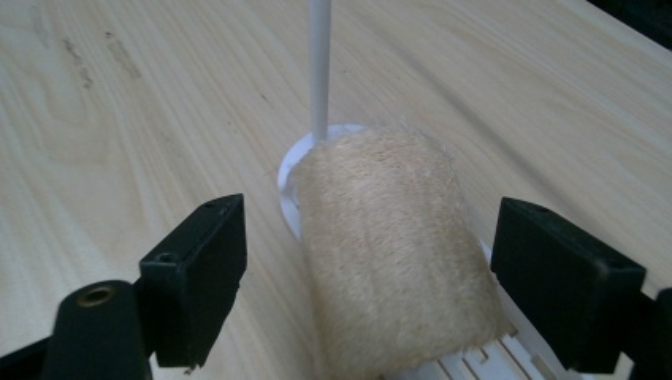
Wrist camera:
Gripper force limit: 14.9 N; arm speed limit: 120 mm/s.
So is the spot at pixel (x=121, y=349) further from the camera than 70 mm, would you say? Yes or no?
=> No.
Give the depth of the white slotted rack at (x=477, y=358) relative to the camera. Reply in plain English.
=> 141 mm or so.
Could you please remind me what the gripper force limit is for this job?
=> 14.9 N
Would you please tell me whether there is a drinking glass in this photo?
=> No, there is no drinking glass in view.
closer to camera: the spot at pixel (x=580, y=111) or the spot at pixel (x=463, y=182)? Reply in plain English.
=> Pretty sure it's the spot at pixel (x=463, y=182).
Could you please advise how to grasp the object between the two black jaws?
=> Grip both sides gently
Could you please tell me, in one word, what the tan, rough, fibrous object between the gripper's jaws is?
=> Loofah
